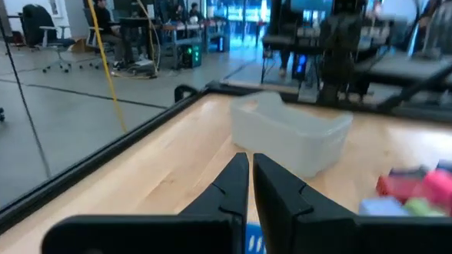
**left or right: gripper position relative to the red charger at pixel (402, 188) in the image?**
left

**If the gripper wants to steer clear of the light blue block at pixel (381, 206), which way should it move laterally?**
left

**Quick question: up or down in the image to get the gripper closer to the red charger?**
down

**Is the gripper's fingertip position short of the red charger after moving 100 mm forward? Answer yes or no.**
Yes.

**Is a 230 mm forward movement of the gripper going to overshoot the light blue block at pixel (381, 206) with the fingertips? Answer yes or no.**
Yes.

**Which vertical image direction gets the gripper lined up with the light blue block at pixel (381, 206)?**
down

